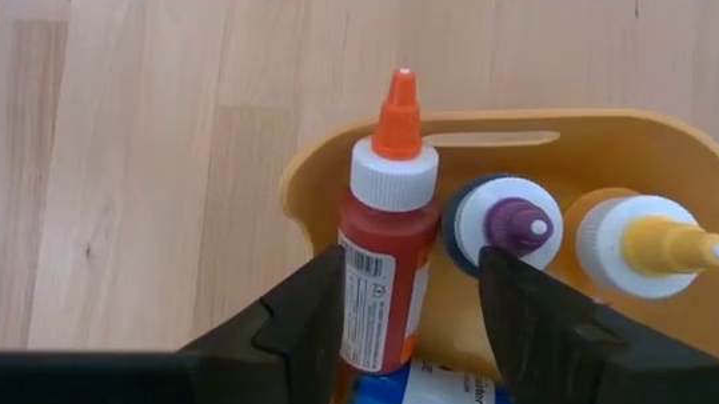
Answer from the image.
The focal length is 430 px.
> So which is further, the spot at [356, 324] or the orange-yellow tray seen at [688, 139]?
The spot at [356, 324]
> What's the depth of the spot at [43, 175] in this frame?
24.4 cm
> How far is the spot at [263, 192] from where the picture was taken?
22.6 cm
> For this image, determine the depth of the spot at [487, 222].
11.7 cm
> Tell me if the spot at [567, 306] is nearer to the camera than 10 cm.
Yes
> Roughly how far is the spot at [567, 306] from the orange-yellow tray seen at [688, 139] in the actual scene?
9.4 cm
